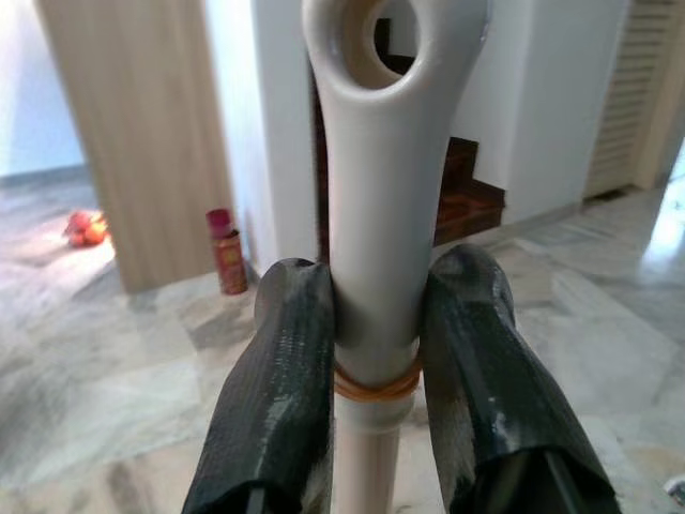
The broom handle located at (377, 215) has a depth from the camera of 7.7 centimeters.
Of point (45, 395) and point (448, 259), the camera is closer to point (448, 259).
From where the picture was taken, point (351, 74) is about 6.9 centimeters away.
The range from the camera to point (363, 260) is 8.2 centimeters.
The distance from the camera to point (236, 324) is 142.7 centimeters.
